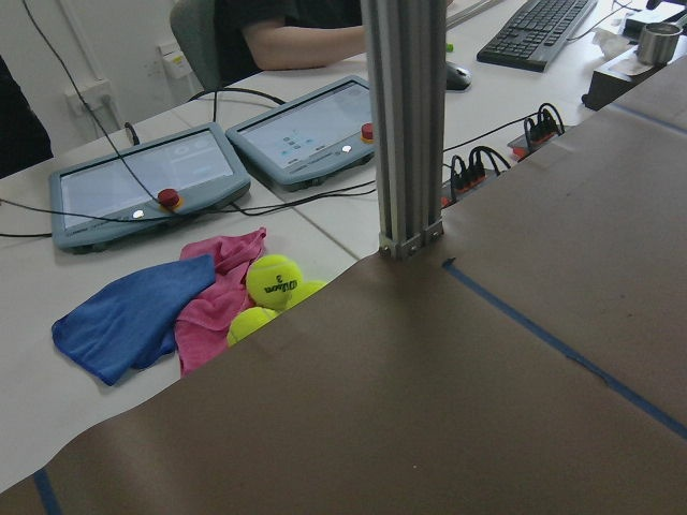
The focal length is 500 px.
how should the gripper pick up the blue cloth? pinch a raised fold and lift gently
Which is further into the scene, the aluminium post near (409, 118) or the spot at pixel (112, 250)? The spot at pixel (112, 250).
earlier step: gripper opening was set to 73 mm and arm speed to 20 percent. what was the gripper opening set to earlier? the gripper opening was set to 73 mm.
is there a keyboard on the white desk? yes, there's a dark keyboard towards the back of the desk.
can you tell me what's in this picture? a brown-covered work surface with a metal post sits next to a white desk holding two tablet-like control panels, blue and pink cloths, tennis balls, cables and a keyboard, with a person partly in view.
